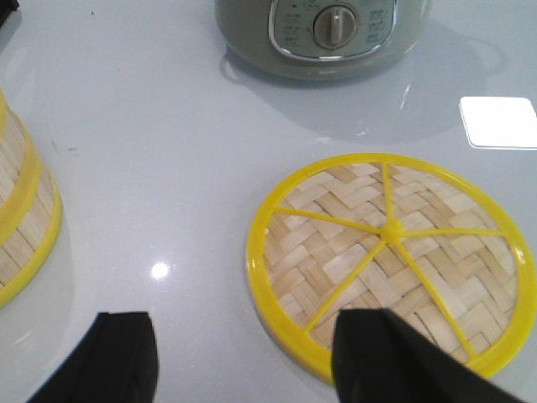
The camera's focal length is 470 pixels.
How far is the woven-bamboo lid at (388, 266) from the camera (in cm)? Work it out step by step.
Physical size: about 21.8 cm
Edges: (247, 270), (533, 262)
Apparent size = sqrt((533 - 247)^2 + (270 - 262)^2) = 286 px
Distance from the camera = focal length * physical size / apparent size = 470 * 21.8 / 286 = 35.8 cm
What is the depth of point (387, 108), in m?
0.51
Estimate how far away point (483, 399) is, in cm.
7.3
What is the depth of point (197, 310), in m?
0.37
